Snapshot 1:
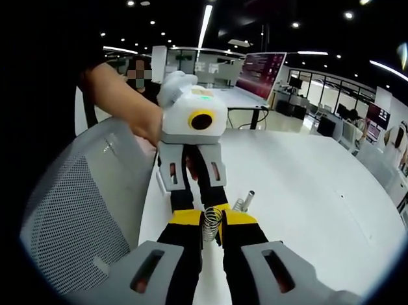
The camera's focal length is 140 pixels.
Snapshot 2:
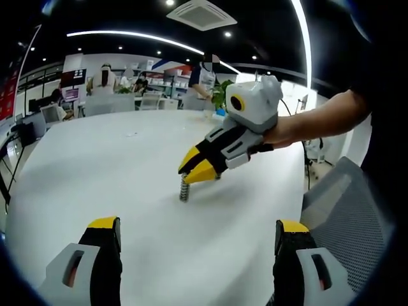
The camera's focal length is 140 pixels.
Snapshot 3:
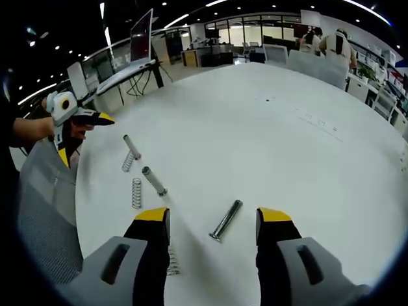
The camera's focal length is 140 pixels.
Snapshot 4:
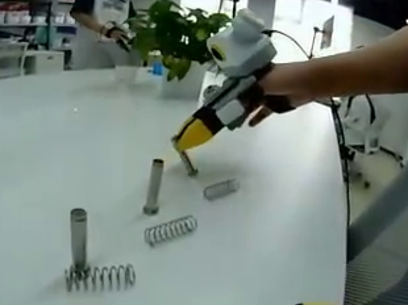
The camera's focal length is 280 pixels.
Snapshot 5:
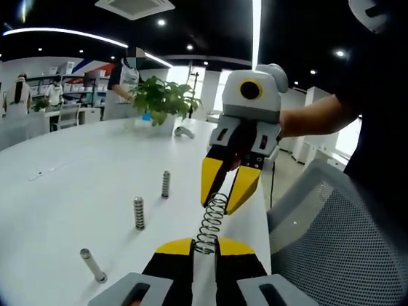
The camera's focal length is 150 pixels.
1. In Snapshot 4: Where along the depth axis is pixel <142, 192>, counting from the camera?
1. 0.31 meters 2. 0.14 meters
1. 0.31 meters
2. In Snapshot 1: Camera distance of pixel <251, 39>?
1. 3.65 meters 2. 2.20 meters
1. 3.65 meters
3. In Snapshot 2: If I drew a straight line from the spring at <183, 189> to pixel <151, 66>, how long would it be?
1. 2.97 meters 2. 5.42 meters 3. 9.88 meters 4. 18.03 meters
2. 5.42 meters
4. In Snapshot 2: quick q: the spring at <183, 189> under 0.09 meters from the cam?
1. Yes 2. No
2. No
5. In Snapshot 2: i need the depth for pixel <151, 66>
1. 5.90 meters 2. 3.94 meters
2. 3.94 meters
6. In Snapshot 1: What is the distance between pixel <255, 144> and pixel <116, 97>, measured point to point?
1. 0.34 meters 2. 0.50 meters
2. 0.50 meters
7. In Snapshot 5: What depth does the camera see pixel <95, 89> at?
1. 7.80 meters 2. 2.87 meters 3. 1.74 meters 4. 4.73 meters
2. 2.87 meters
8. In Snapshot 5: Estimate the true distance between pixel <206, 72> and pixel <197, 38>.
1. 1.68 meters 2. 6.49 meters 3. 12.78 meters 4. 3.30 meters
1. 1.68 meters
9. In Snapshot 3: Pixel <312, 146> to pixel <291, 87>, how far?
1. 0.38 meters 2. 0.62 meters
1. 0.38 meters
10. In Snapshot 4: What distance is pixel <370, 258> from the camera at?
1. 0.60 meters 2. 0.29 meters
2. 0.29 meters
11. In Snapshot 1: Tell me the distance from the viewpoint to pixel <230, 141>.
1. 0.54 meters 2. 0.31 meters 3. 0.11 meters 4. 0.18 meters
1. 0.54 meters
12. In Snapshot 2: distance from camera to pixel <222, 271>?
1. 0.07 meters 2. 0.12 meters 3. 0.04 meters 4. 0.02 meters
2. 0.12 meters
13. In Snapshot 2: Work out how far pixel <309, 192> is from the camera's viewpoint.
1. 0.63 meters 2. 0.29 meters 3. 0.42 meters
2. 0.29 meters
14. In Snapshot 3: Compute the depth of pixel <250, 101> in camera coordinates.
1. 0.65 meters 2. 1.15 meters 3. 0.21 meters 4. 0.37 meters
4. 0.37 meters
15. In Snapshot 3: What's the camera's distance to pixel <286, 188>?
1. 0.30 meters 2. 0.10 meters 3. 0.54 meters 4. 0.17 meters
4. 0.17 meters
